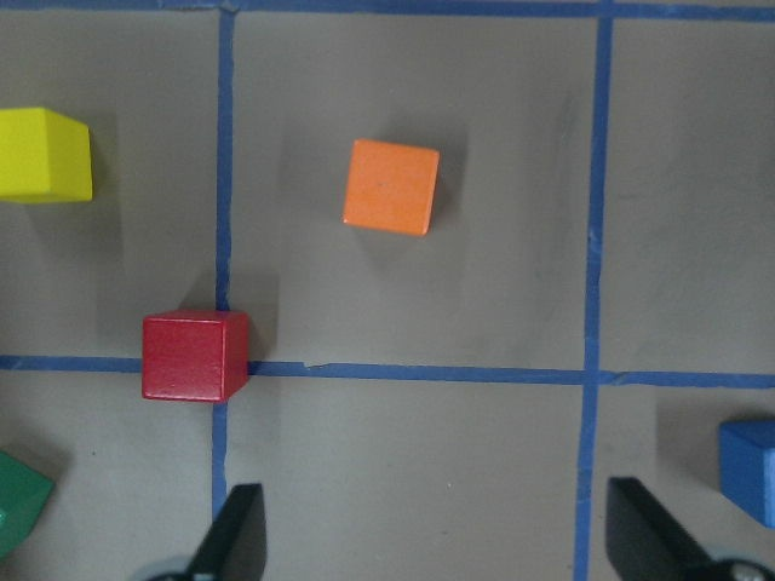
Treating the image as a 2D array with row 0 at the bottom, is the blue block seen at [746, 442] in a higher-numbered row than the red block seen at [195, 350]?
no
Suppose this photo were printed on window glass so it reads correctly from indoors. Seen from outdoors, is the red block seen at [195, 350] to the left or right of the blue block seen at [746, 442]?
right
